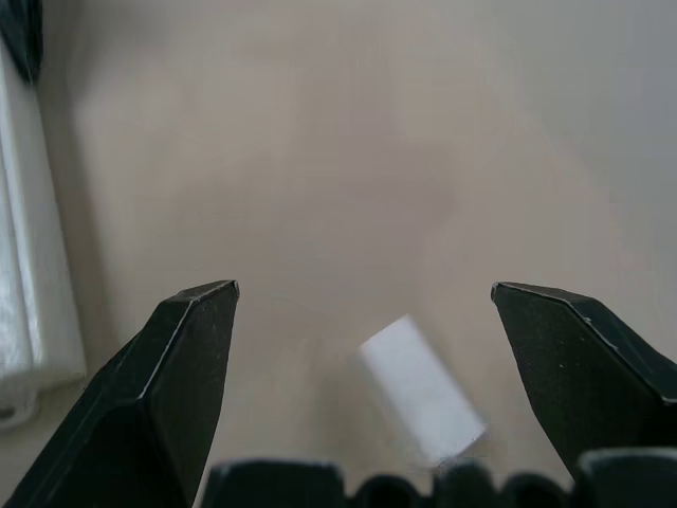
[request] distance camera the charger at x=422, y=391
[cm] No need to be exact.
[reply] About 14 cm
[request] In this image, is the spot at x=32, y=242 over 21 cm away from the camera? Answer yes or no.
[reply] No
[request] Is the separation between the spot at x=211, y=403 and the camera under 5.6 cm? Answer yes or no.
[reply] No
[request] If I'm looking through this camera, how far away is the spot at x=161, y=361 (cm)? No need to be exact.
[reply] About 6 cm
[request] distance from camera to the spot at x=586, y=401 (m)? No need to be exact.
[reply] About 0.07 m
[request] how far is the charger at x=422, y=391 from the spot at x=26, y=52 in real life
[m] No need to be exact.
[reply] About 0.22 m
